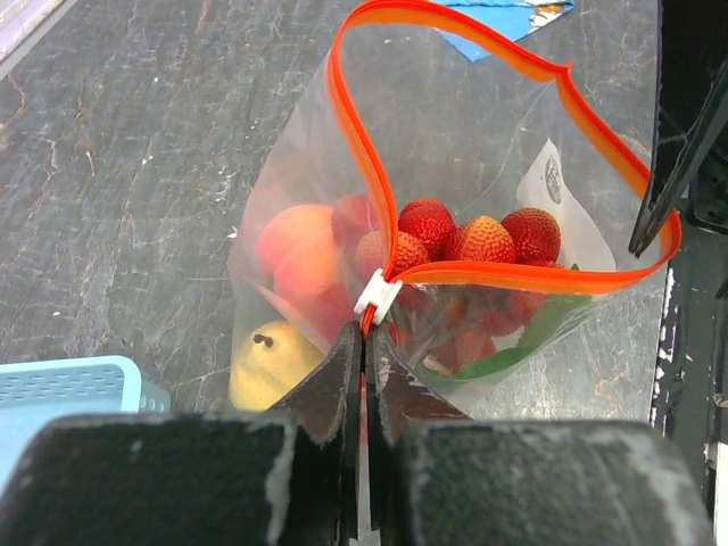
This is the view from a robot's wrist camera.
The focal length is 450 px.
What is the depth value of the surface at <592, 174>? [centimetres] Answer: 42 centimetres
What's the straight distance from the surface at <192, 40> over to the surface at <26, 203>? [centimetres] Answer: 25 centimetres
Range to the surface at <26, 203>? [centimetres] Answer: 41 centimetres
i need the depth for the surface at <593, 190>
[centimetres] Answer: 41 centimetres
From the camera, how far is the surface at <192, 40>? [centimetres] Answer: 50 centimetres
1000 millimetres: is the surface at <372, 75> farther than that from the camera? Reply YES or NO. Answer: NO
